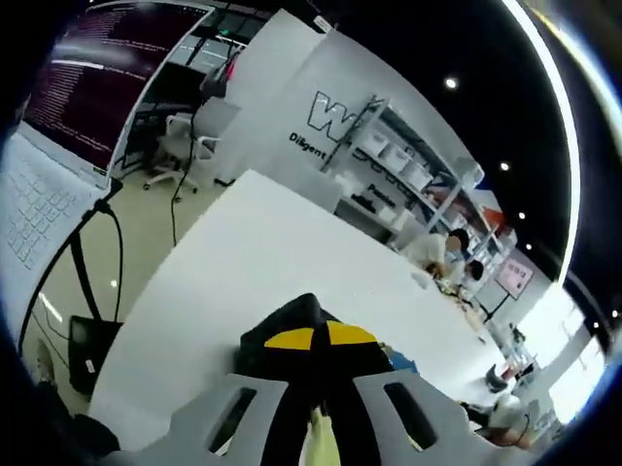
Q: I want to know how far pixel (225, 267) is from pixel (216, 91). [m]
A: approx 2.15 m
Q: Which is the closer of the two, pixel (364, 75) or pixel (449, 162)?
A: Closer: pixel (364, 75)
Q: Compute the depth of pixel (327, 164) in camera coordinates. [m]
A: I'd say 2.54 m.
